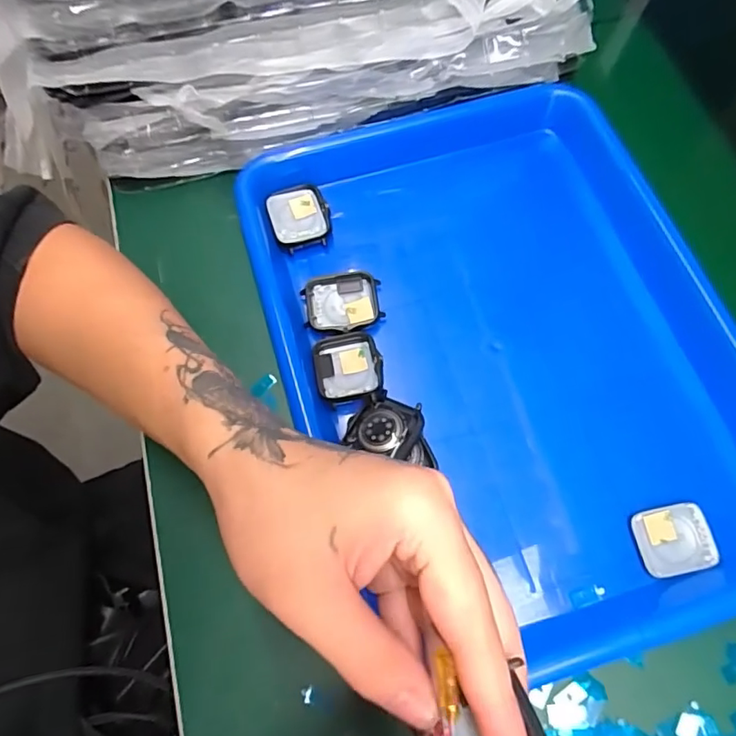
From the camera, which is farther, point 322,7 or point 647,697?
point 322,7

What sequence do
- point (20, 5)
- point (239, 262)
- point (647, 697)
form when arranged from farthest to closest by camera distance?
1. point (239, 262)
2. point (20, 5)
3. point (647, 697)

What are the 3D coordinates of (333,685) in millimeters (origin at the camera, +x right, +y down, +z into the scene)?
(-17, 158, 264)

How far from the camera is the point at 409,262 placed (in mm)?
475

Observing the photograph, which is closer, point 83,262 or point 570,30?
point 83,262

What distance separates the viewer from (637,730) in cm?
25.4

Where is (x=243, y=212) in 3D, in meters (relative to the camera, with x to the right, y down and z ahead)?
(-0.080, -0.100, 0.339)

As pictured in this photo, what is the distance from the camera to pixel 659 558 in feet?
0.893

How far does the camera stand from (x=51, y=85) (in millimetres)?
307

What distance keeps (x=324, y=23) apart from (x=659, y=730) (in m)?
0.420

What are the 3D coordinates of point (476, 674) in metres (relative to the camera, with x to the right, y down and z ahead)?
(0.033, 0.092, 0.159)

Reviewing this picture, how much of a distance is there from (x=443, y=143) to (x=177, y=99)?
17.6 centimetres

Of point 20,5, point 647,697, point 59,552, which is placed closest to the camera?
point 647,697

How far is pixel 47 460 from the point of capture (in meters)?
0.367

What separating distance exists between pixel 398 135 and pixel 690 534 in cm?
29.6

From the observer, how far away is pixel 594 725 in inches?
10.03

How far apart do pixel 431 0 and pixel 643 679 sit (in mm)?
386

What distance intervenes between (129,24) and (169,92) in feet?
0.125

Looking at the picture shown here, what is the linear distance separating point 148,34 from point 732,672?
463 mm

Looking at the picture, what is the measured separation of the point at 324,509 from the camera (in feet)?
0.577

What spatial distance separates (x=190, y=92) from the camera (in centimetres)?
32.1

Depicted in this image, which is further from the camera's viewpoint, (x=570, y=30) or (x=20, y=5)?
(x=570, y=30)

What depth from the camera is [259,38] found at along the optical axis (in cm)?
31.5
